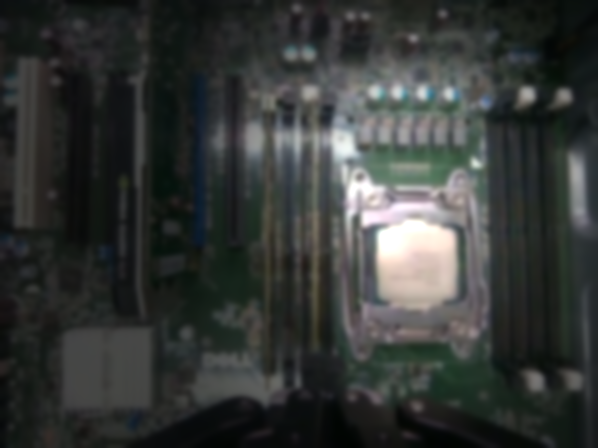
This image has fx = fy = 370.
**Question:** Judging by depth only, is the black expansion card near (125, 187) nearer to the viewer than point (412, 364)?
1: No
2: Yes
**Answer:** 2

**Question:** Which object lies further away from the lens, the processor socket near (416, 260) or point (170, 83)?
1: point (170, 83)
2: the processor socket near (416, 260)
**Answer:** 2

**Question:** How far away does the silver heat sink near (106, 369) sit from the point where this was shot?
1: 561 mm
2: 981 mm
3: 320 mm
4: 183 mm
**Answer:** 4

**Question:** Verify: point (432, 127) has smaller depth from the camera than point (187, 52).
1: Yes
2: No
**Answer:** 2

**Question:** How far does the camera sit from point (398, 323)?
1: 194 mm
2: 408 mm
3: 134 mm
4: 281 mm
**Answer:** 1

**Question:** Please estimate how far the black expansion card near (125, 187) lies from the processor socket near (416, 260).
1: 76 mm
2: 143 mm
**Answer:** 2

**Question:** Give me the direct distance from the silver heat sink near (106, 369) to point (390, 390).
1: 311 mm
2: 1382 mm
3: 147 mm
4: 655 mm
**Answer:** 3

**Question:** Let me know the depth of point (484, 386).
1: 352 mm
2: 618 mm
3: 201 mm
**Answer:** 3

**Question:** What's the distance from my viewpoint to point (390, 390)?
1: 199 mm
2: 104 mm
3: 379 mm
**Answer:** 1

